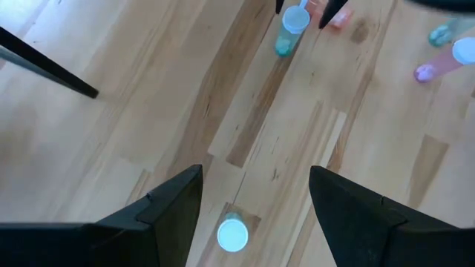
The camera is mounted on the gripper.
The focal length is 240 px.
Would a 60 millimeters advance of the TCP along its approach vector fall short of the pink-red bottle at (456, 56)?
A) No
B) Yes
B)
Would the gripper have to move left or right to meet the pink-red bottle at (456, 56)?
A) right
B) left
A)
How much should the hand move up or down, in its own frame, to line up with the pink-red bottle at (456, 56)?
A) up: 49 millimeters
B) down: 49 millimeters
A)
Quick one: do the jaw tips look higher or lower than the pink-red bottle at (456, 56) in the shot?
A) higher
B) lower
B)
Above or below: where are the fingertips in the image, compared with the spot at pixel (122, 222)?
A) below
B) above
B)
